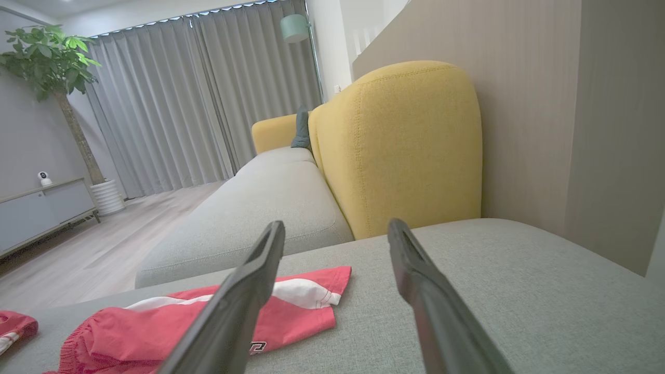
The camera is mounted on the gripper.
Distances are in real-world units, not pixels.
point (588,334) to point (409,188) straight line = 38.1 cm
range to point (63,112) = 256.3 cm
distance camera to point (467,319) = 6.5 cm
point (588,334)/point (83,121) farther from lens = point (83,121)
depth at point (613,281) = 27.4 cm
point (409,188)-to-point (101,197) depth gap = 218.8 cm
